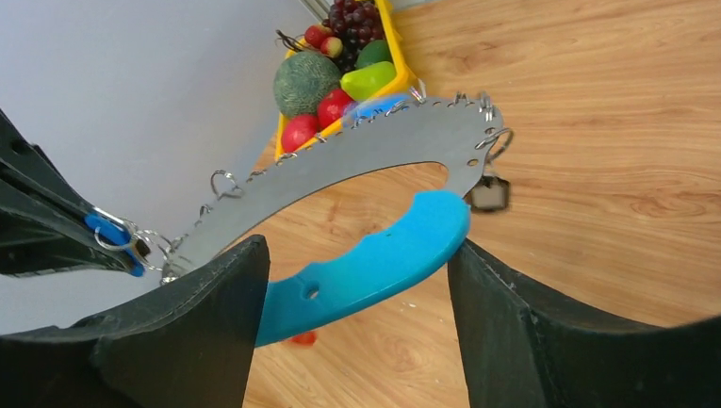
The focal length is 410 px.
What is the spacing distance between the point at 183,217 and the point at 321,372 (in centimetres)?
50.7

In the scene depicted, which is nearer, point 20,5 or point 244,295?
point 244,295

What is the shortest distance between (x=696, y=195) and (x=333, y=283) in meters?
0.311

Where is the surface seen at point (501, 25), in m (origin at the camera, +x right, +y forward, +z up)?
(0.194, 0.548, 0.244)

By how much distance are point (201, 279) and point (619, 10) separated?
51.4 centimetres

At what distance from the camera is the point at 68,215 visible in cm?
20.2

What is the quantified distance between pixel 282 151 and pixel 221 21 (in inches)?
13.93

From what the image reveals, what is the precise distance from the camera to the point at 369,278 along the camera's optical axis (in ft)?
0.424

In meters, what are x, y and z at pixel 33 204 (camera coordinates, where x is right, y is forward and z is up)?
(-0.160, 0.195, 0.000)

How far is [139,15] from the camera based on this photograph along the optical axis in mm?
707

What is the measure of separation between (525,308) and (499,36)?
544 mm

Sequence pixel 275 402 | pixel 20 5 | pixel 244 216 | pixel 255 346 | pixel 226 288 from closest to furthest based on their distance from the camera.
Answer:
1. pixel 226 288
2. pixel 255 346
3. pixel 244 216
4. pixel 275 402
5. pixel 20 5

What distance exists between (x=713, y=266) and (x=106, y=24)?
2.827ft

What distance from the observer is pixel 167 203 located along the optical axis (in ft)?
2.586

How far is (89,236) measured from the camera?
20.2cm

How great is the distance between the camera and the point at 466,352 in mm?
122

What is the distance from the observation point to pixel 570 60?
44.1 centimetres

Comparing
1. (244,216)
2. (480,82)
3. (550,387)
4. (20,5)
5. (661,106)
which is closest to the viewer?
(550,387)

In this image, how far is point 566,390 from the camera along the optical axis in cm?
6.3

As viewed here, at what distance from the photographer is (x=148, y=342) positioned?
0.067 metres

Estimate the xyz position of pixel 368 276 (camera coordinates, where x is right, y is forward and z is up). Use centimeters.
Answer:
(0.3, 13.0, -2.3)

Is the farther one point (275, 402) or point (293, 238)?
point (293, 238)

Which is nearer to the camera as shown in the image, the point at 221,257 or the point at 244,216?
the point at 221,257
